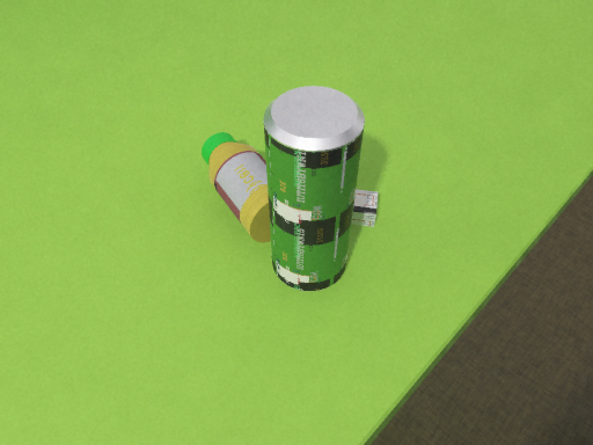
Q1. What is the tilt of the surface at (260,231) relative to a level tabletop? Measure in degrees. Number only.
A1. 90

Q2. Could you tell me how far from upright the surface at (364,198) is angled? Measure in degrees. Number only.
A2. 90

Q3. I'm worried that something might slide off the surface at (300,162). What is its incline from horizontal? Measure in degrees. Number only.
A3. 90

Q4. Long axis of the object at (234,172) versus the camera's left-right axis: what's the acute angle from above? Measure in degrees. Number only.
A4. 57

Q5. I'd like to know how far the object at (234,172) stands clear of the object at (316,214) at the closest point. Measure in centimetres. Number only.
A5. 0.6

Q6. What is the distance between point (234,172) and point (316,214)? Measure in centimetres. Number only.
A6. 10.5

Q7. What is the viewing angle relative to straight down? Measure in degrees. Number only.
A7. 41

